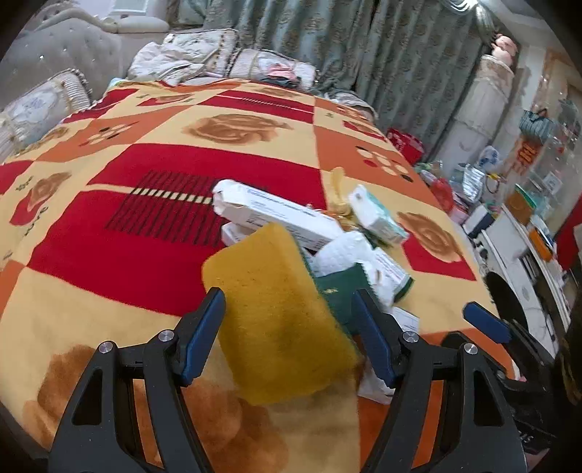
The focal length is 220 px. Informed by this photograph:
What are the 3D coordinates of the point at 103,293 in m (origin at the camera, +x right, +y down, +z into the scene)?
(-0.142, 0.043, 0.126)

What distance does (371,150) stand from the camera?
0.51 meters

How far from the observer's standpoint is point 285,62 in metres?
1.27

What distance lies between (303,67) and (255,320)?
176.5 centimetres

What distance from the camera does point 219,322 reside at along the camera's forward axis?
10.1cm

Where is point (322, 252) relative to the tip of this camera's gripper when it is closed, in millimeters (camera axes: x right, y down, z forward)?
(25, -25, 26)

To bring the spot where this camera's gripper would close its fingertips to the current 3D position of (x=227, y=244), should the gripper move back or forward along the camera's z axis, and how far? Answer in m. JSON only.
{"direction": "forward", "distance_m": 0.057}

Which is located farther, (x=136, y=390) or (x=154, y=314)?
(x=154, y=314)

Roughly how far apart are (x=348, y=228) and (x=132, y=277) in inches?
8.21

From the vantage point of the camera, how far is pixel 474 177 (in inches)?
58.98

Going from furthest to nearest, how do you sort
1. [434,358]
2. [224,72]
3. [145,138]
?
[224,72]
[145,138]
[434,358]

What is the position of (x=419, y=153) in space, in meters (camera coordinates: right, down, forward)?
(1.333, -0.853, 1.860)

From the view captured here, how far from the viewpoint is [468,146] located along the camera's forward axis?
160.4 centimetres

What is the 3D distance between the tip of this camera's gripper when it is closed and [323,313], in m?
0.03

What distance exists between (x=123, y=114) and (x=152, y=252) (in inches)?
22.46

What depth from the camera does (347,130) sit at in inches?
22.76

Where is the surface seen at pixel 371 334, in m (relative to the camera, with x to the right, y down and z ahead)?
(0.036, 0.042, 0.085)

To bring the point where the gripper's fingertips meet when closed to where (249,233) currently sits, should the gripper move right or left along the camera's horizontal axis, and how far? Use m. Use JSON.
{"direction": "left", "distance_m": 0.031}

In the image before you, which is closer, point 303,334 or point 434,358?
point 434,358

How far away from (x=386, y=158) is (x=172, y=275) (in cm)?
52.7

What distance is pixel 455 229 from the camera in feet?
1.18

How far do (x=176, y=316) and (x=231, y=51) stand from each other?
1.94m

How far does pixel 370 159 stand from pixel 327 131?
5.49 inches

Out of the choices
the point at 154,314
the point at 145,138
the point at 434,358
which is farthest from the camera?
the point at 145,138

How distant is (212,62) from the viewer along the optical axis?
1247 mm

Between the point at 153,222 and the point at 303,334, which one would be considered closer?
the point at 303,334

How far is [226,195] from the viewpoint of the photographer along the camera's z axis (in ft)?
0.51
